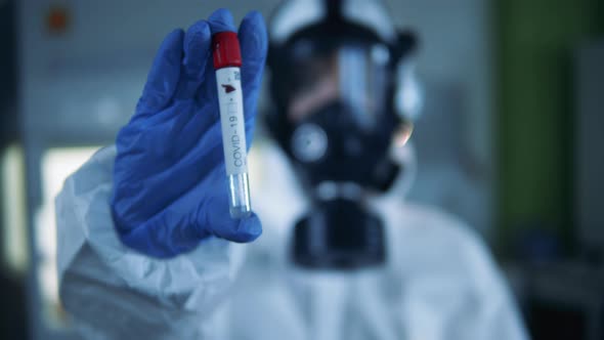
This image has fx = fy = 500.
[INFO] far object the blue latex glove vs the label on test tube seen at column 232, row 119: the blue latex glove
[INFO] far object the spot at pixel column 108, row 169 vs the test tube seen at column 232, row 120: the spot at pixel column 108, row 169
[INFO] the red tube cap distance from viewpoint: 0.279 m
